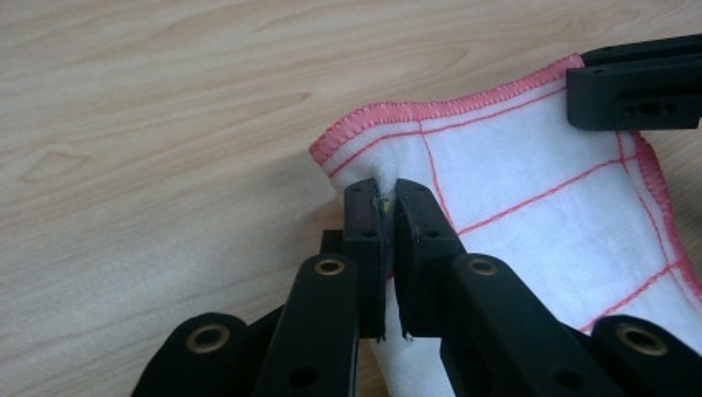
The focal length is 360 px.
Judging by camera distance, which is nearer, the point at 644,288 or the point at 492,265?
the point at 492,265

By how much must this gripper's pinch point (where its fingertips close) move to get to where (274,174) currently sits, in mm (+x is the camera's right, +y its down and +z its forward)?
(-40, -17, 30)

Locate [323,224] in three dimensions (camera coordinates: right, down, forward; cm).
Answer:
(-1.1, 1.0, 13.8)

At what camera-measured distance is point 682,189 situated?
18.2 centimetres

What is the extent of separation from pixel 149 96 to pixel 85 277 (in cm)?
7.7

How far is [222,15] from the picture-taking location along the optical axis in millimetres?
180

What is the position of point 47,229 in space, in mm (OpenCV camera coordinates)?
(-102, 10, 119)

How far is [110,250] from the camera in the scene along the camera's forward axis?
120mm

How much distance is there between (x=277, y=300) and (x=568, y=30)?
9.63 inches

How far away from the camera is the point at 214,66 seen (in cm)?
16.4

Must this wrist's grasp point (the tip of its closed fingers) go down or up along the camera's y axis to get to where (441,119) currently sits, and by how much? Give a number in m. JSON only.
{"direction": "up", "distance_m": 0.035}

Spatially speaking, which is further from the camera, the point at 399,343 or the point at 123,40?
the point at 123,40

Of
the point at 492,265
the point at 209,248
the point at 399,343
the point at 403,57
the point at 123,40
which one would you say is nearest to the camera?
the point at 492,265

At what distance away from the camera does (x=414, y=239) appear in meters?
0.078

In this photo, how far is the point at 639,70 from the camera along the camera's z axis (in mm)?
104

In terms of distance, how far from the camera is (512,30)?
219 millimetres

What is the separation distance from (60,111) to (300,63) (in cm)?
10.1

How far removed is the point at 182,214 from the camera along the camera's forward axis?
13.0cm

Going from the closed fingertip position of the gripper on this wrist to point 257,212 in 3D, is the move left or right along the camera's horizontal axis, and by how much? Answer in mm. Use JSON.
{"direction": "left", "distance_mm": 45}

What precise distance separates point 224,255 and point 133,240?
0.031 m

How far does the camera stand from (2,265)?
0.367 feet

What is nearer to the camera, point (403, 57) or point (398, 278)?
point (398, 278)

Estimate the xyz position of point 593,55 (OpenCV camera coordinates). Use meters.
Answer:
(0.087, -0.052, 0.128)

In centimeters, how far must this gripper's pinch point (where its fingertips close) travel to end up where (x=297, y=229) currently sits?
3.7

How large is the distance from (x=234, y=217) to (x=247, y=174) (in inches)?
0.75

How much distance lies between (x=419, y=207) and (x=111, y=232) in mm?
105

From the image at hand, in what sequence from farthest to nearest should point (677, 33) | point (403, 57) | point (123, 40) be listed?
1. point (677, 33)
2. point (403, 57)
3. point (123, 40)
